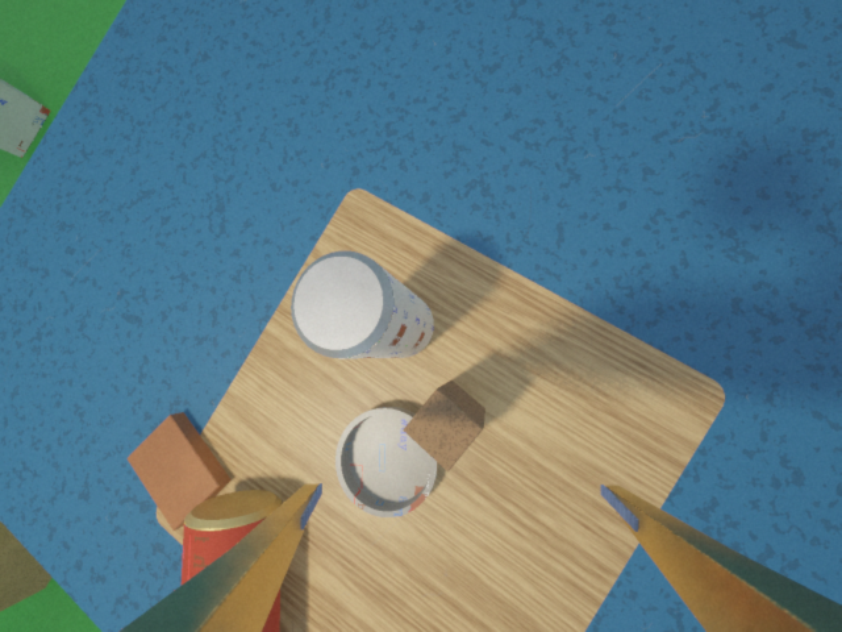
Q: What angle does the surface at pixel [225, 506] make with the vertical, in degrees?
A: 0
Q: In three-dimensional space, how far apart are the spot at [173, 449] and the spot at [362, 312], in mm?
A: 263
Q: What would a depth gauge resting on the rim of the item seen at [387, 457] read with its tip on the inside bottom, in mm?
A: 15
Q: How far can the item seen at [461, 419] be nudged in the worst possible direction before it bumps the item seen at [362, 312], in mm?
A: 33
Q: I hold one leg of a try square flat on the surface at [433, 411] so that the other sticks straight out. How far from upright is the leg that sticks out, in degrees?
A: 0
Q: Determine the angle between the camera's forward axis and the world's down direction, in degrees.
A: 13
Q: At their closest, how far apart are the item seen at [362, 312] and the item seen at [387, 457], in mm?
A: 39
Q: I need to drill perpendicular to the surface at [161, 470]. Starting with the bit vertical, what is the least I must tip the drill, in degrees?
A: 0
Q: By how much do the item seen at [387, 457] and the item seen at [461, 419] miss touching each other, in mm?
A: 7
